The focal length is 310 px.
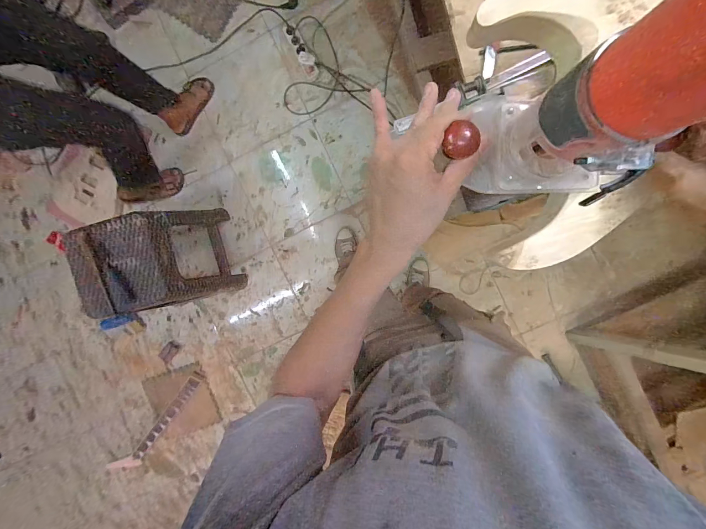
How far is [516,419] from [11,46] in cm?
127.7

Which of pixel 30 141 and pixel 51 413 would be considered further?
pixel 51 413

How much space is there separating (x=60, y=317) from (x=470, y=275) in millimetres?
1875

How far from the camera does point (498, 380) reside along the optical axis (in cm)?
32.2

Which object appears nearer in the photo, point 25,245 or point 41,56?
point 41,56

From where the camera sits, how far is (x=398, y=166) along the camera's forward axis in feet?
0.851

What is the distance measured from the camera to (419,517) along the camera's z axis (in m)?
0.183

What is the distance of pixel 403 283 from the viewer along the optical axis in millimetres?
1315

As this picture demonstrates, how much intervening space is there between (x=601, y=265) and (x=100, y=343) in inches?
86.47

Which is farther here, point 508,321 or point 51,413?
point 51,413

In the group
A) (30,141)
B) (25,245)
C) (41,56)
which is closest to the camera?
(41,56)

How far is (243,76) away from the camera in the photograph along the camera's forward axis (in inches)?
48.84

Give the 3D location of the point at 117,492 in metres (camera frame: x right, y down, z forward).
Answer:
(-1.162, 1.121, 1.529)

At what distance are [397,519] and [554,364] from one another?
142.1cm

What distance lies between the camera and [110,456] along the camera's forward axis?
157.1 centimetres

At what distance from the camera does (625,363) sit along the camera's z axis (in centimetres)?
119.2

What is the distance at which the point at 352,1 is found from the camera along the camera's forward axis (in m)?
1.171

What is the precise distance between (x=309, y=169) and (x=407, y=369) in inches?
42.31

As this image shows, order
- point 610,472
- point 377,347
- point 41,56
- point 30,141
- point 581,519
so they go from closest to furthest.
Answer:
1. point 581,519
2. point 610,472
3. point 377,347
4. point 41,56
5. point 30,141

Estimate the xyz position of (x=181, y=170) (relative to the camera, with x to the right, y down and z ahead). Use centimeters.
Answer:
(-72.6, -39.8, 131.6)

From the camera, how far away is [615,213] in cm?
30.2

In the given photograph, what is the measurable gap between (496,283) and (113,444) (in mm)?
1961

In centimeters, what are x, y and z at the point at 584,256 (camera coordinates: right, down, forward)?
(94.0, -3.3, 126.0)
